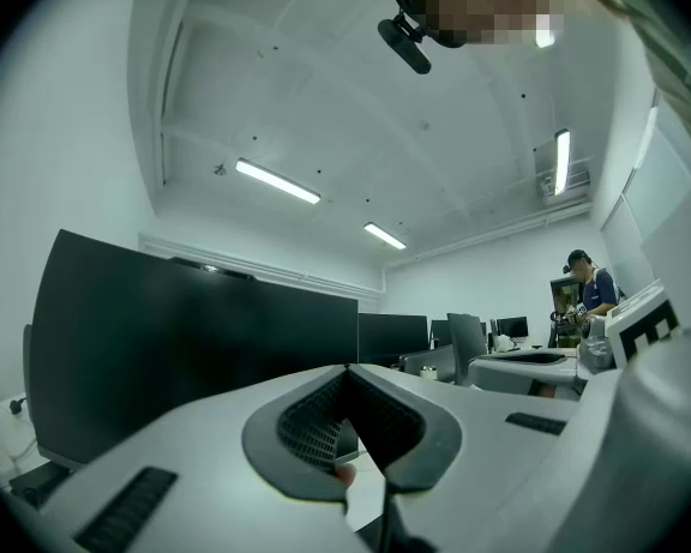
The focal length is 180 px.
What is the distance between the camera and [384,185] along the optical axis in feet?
9.360

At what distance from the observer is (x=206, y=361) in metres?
0.188

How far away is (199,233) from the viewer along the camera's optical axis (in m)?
2.487

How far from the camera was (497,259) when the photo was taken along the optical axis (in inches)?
123.09

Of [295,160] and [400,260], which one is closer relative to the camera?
[295,160]

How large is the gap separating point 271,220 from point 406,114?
9.449ft

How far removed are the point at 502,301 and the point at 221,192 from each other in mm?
5719

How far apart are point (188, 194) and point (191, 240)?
0.879 meters

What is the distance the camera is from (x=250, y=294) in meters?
0.248

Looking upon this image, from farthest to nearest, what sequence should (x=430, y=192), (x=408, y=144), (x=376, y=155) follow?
(x=430, y=192), (x=376, y=155), (x=408, y=144)

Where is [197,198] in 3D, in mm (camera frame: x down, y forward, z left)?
(-1356, 2527, 2593)

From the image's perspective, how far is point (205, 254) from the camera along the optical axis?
2.424m

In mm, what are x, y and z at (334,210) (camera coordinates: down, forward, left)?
(-1304, 3450, 229)

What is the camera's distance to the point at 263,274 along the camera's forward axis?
306.3 centimetres

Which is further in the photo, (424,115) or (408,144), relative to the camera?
(408,144)

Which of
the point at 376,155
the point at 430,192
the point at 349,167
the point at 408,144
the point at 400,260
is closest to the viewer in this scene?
the point at 408,144

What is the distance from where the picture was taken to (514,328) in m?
2.461

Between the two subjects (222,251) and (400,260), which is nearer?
(222,251)

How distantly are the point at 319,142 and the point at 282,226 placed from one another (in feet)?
5.975

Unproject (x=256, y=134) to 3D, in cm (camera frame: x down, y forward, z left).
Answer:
(-190.2, 193.7, 121.4)

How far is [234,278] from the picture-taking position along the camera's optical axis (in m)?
0.239

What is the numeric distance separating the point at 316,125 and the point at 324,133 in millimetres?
159

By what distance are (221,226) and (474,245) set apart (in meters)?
5.114
